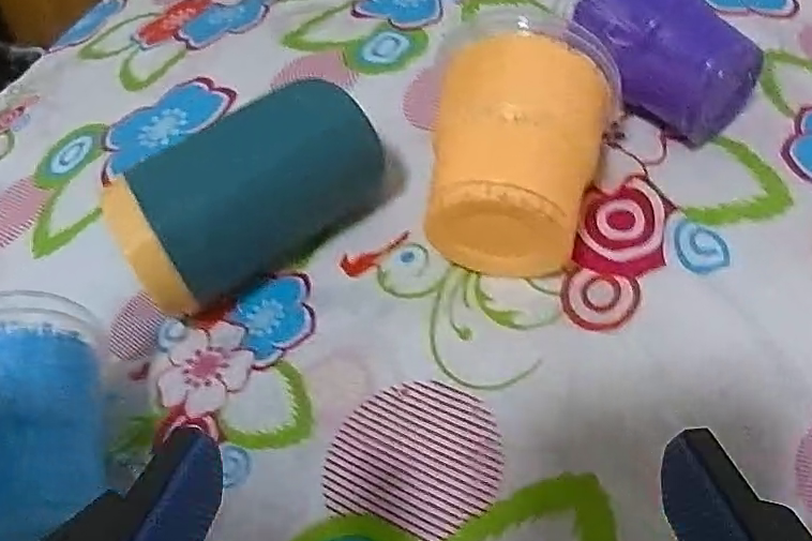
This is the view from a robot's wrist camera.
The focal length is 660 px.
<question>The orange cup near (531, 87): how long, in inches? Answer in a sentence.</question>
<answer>The object referred to as the orange cup near (531, 87) is roughly 3.9 in long.</answer>
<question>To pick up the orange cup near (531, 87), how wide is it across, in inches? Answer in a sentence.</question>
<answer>The breadth of the orange cup near (531, 87) is about 2.4 in.</answer>
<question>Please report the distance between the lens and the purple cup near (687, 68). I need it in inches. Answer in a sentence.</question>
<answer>From the viewpoint of this photo, the purple cup near (687, 68) is 9.8 in away.</answer>
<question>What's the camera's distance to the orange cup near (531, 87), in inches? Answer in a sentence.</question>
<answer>Measured from the camera, the orange cup near (531, 87) is 8.8 in away.</answer>
